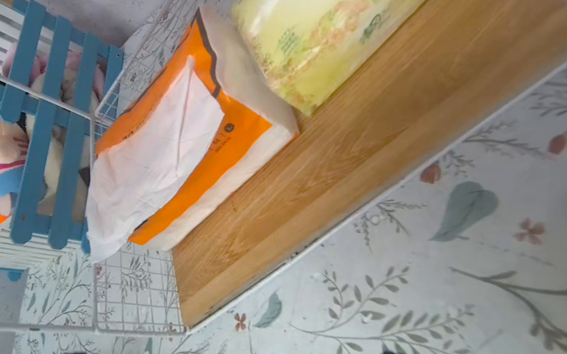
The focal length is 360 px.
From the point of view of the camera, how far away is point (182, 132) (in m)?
0.225

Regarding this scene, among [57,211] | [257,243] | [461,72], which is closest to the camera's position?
[461,72]

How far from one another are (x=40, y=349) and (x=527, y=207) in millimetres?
570

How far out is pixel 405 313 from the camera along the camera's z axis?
0.657ft

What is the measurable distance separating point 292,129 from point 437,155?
0.286ft

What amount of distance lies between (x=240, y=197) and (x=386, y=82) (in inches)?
5.03

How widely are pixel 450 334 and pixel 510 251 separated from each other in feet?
0.148

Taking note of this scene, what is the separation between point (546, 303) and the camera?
168mm

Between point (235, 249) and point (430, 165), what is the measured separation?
139mm

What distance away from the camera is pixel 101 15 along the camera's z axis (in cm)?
55.0

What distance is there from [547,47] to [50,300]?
58.8cm

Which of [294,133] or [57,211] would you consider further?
[57,211]

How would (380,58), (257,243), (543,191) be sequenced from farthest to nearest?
(257,243), (380,58), (543,191)

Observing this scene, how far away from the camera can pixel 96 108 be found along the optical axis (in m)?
0.478

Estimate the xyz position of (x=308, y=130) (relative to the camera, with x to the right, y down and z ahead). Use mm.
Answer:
(15, -30, 254)

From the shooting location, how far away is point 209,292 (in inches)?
10.75

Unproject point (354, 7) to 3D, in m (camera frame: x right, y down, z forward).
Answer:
(0.036, -0.085, 0.200)

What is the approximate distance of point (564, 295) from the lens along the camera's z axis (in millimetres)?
166

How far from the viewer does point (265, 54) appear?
231 mm

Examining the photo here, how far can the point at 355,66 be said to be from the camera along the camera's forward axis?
0.232 metres

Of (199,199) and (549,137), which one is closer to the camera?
(549,137)

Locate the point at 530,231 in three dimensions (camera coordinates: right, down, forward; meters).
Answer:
(0.107, 0.022, 0.178)

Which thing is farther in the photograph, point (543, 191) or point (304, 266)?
point (304, 266)
